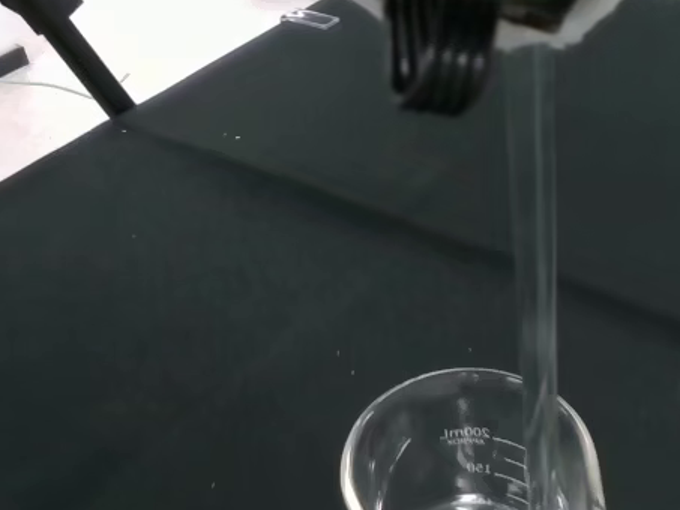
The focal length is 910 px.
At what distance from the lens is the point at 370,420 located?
261 millimetres

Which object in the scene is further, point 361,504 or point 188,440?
point 188,440

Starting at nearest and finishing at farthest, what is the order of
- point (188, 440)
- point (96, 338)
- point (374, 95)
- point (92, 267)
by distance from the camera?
point (188, 440), point (96, 338), point (92, 267), point (374, 95)

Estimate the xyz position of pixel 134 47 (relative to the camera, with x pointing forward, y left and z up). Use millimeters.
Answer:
(2354, 521, 530)

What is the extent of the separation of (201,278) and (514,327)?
0.530ft

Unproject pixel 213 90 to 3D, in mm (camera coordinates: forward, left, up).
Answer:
(634, 87, 114)

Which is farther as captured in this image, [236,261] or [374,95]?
[374,95]

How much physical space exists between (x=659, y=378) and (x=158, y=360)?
0.223 m

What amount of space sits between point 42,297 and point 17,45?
2038 mm

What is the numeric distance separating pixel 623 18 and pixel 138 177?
36.0 centimetres

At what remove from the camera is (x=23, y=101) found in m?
2.181

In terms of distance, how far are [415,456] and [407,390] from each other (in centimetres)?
2.6

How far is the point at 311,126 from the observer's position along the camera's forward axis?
58.0 centimetres

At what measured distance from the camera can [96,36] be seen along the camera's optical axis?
2.427 m

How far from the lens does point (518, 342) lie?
1.339 feet

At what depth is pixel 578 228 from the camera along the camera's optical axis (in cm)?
46.9

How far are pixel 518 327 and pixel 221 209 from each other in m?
0.191

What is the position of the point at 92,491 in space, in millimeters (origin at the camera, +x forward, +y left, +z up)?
(376, 98, -94)

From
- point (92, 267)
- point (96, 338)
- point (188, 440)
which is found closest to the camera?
point (188, 440)

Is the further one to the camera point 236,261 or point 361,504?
point 236,261

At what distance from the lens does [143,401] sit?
1.348 feet

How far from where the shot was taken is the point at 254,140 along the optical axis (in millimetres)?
575

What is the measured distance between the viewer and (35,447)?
0.398 m
